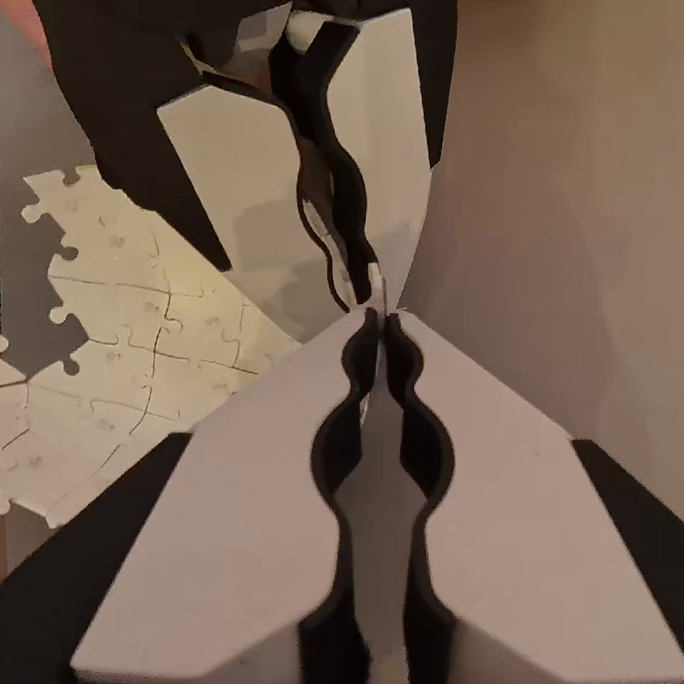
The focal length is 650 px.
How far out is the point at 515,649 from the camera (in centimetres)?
6.3

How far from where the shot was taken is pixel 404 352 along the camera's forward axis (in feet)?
0.393

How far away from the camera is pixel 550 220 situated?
22.3 centimetres

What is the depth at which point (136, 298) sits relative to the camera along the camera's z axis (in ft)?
0.737
